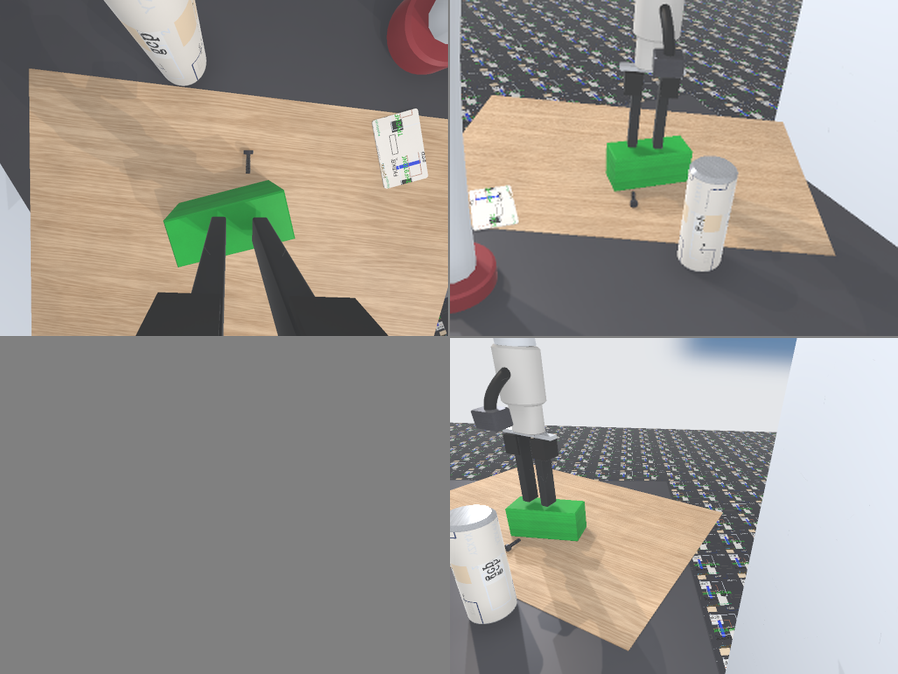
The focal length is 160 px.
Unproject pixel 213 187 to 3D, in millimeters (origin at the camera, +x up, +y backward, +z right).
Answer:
(-25, -199, -13)

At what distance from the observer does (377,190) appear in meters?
0.199

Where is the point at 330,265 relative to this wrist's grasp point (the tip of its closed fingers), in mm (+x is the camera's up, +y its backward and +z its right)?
(-74, -68, 127)

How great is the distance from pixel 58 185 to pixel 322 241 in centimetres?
34.2

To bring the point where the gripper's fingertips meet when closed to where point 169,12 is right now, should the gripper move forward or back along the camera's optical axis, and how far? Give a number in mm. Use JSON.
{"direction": "back", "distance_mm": 50}

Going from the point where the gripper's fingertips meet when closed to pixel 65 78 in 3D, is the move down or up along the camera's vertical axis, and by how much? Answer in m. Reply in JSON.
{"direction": "up", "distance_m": 0.158}

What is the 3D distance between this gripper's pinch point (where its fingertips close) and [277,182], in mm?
86

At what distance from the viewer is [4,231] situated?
14.47 inches

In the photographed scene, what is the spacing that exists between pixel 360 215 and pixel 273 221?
0.140m

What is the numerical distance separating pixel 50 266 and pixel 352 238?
396 millimetres

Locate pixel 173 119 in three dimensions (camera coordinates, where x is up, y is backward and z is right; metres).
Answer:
(0.058, -0.191, -0.061)

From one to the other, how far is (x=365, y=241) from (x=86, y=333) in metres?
0.396

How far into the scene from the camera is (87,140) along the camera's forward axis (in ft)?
0.636

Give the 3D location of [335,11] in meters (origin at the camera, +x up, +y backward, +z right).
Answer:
(0.175, -0.179, 0.125)

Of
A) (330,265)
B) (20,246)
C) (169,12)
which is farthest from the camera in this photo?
(20,246)

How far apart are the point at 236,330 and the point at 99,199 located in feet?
0.836

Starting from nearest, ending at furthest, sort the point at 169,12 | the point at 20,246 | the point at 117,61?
1. the point at 169,12
2. the point at 117,61
3. the point at 20,246

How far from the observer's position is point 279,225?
0.484ft

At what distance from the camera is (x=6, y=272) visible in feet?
1.135

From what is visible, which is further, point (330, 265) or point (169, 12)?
point (330, 265)

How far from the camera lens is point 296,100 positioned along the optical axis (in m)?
0.188

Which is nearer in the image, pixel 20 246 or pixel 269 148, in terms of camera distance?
pixel 269 148

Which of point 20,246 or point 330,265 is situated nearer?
point 330,265

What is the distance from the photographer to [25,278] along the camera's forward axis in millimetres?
367

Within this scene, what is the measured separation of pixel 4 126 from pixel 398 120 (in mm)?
473

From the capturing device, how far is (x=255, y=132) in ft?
0.630

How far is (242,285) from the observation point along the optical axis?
0.699 feet
